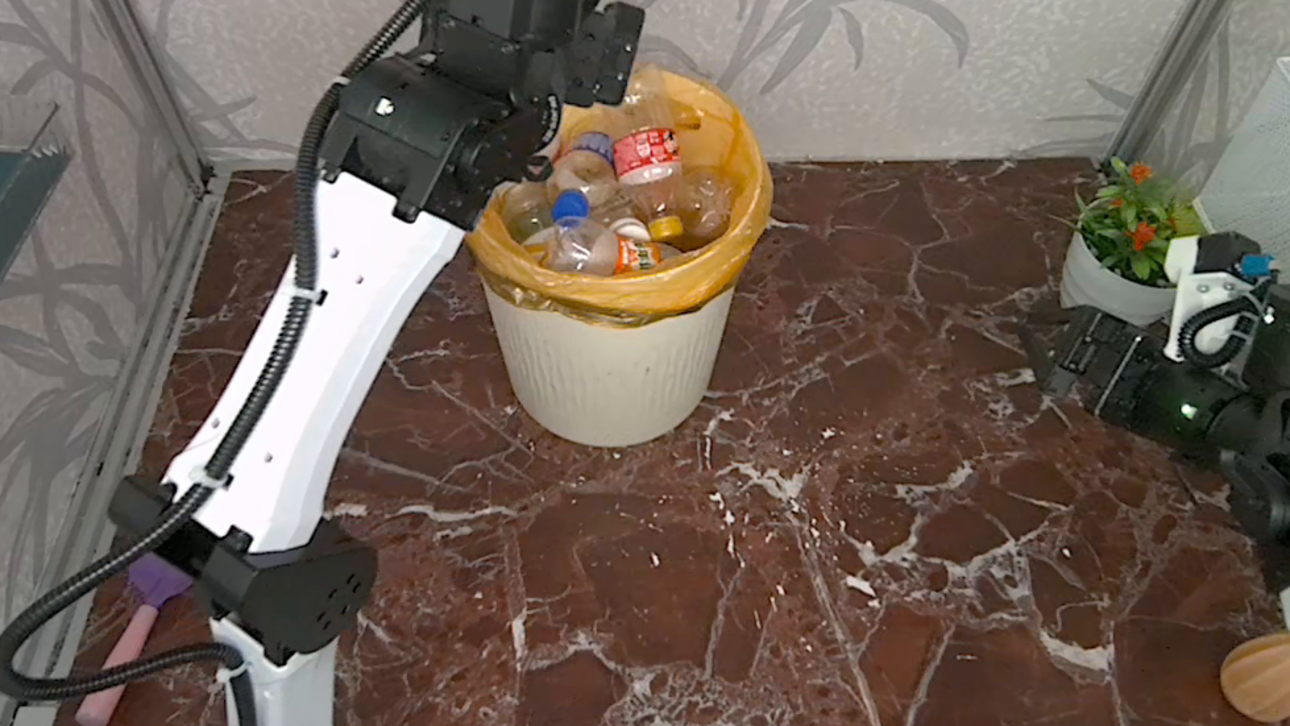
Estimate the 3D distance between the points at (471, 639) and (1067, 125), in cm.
94.7
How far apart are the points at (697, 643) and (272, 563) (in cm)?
51.2
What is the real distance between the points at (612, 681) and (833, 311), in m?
0.466
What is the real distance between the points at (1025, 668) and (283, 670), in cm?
64.3
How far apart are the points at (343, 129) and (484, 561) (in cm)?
55.9
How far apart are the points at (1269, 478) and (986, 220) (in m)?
0.691
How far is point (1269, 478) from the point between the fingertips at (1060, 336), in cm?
23.3
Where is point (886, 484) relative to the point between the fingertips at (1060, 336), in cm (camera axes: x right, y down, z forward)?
-7.2, 16.5, 21.8
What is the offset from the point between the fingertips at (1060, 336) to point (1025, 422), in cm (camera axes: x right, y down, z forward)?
8.4, 11.1, 26.0
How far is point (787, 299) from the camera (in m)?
1.107
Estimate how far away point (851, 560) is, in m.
0.909
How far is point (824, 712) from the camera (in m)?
0.823
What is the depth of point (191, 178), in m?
1.241
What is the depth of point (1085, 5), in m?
1.104
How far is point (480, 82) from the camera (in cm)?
50.0
